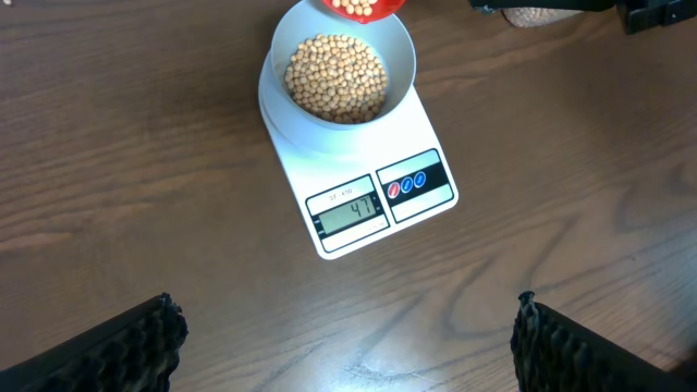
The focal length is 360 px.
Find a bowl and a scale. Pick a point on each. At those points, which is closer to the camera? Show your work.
Bowl: pixel (308, 21), depth ≈ 30.7 cm
Scale: pixel (368, 174), depth ≈ 34.0 cm
Depths: 30.7 < 34.0
Closer to the camera: bowl
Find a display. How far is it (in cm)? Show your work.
Location: (356, 210)
Edge pixels: (323, 224), (373, 203)
Size in pixels = √((373 − 323)² + (224 − 203)²) = 54 px
Physical size ≈ 5.2 cm
Depth = focal length × physical size ÷ size in pixels = 360 × 5.2 ÷ 54 = 34.7 cm
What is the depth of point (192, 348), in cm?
31.4
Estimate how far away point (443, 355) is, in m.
0.347
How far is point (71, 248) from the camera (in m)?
0.311
